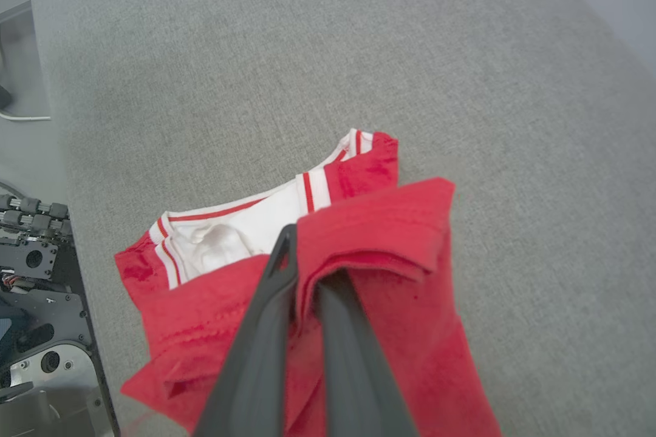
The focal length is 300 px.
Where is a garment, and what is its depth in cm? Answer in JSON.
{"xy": [196, 240], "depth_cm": 19.4}
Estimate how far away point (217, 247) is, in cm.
19.2
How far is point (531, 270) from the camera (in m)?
0.179
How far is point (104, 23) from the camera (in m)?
0.262
